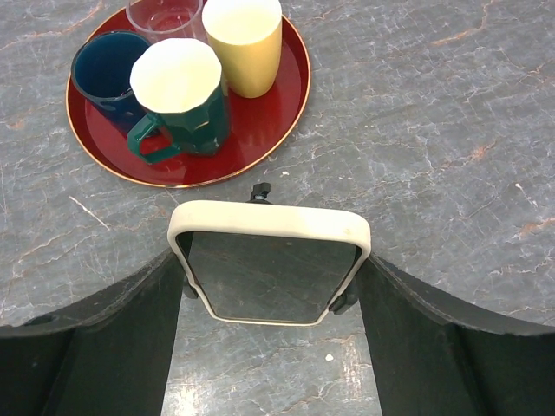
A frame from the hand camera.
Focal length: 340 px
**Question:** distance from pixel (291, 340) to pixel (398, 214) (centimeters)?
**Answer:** around 17.7 centimeters

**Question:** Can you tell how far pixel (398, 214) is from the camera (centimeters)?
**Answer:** around 37.6 centimeters

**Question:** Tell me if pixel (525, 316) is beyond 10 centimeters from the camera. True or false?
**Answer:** true

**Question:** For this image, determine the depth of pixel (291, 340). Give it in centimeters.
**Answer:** around 33.7 centimeters

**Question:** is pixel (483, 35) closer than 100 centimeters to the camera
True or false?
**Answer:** true

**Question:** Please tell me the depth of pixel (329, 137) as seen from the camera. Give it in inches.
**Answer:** around 16.1 inches

